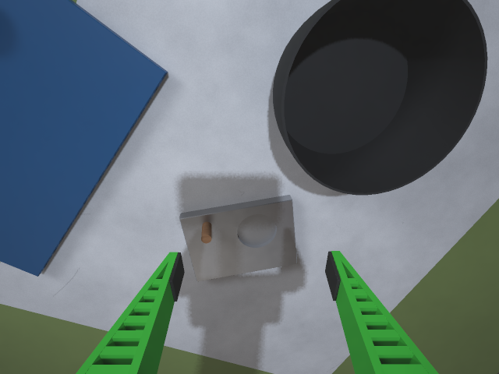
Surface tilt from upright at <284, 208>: 90 degrees
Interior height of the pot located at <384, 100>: 57 millimetres
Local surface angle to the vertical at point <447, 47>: 5 degrees
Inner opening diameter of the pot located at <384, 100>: 110 millimetres
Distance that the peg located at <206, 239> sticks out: 19 millimetres
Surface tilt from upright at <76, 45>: 90 degrees
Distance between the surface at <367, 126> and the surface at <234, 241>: 140 millimetres
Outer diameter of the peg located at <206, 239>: 8 millimetres
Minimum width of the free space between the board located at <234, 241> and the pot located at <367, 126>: 38 millimetres
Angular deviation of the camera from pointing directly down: 26 degrees
